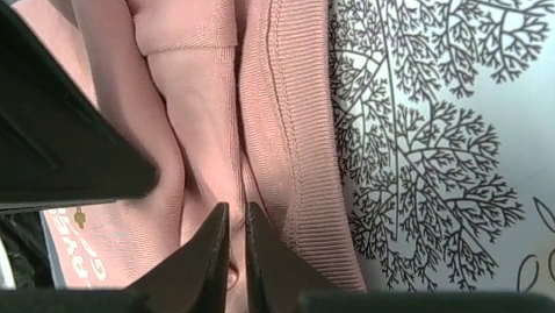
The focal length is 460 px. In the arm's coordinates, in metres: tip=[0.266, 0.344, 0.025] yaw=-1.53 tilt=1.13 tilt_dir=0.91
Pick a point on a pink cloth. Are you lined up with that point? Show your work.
Pink cloth: pixel (182, 14)
Where the gripper would land if it went straight down: (236, 211)
Offset right in the image ≈ -0.023 m
Offset up in the image ≈ 0.062 m
Image right, in the arm's axes = (cos(yaw), sin(yaw)) = (cos(-1.53), sin(-1.53)) = (0.041, -0.999)
Image up, in the arm's axes = (-sin(yaw), cos(yaw)) = (0.999, 0.041)
Move = offset right · image right + offset up · image up = -0.023 · (0.041, -0.999) + 0.062 · (0.999, 0.041) = (0.061, 0.026) m
Target = tip + move = (0.266, 0.344) + (0.061, 0.026) = (0.327, 0.370) m
Distance to move = √(0.061² + 0.026²) = 0.066 m
Lined up (within 0.02 m)? 0.066 ≥ 0.02, so no
